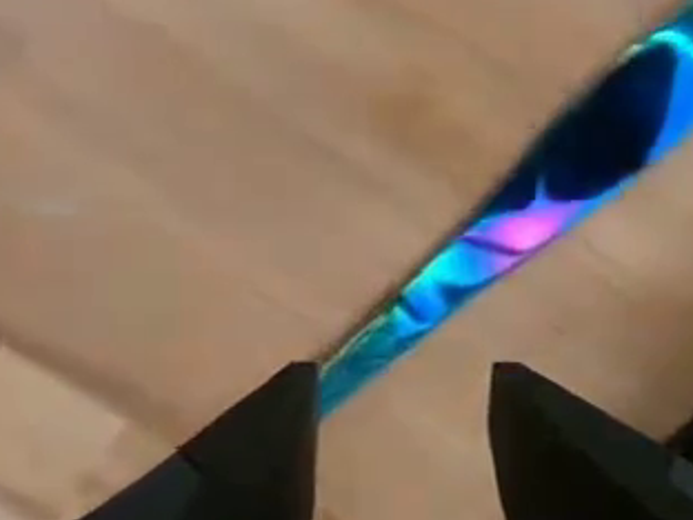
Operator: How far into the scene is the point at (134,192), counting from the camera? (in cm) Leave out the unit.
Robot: 15.9
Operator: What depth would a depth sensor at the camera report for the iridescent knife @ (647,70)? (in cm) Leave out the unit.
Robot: 14.1
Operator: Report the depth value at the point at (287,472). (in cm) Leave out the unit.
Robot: 7.9
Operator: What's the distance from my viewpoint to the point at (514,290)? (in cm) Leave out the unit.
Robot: 16.3
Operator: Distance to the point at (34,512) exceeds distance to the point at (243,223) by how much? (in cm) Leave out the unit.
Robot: 4.0
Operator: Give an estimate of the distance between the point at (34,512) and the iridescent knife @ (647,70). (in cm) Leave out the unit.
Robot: 19.1
